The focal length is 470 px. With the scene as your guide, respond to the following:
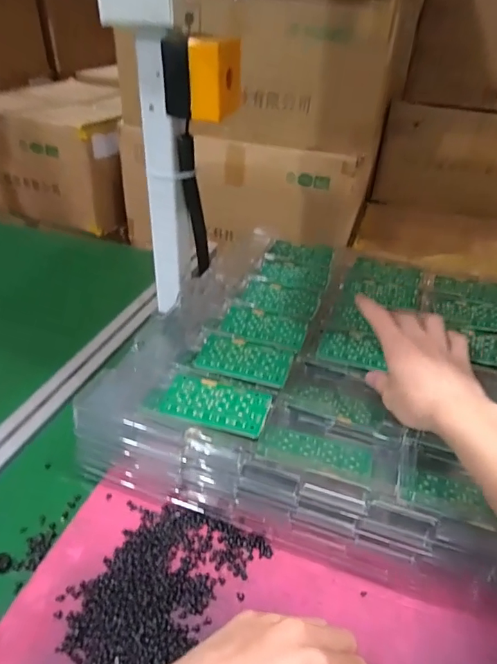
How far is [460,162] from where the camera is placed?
135.7 centimetres

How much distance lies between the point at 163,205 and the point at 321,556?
445mm

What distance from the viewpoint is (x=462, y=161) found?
135.5cm

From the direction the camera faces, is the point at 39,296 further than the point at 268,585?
Yes

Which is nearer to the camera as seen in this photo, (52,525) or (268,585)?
(268,585)

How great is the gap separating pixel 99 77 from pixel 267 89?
3.264 feet

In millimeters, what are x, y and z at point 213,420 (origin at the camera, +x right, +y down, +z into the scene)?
(-31, 77, 411)

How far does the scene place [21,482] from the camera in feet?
1.502

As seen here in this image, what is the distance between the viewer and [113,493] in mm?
439

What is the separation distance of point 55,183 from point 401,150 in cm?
96.1

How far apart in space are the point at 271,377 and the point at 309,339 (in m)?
0.082

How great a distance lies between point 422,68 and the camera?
1344 millimetres

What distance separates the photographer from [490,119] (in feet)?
4.181

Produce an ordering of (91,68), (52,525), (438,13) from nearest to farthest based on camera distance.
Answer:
(52,525) < (438,13) < (91,68)

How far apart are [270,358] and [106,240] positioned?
0.864 m

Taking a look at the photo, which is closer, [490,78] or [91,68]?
[490,78]

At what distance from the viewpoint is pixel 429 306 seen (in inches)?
23.45

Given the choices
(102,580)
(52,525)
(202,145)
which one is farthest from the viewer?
(202,145)

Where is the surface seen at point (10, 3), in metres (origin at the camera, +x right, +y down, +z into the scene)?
(-0.699, -0.961, 1.377)

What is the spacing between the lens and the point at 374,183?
4.722 ft

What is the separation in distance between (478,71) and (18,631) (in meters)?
1.560

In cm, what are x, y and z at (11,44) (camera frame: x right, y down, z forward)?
(-71.7, -86.8, 142.1)

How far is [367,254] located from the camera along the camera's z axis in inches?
46.68
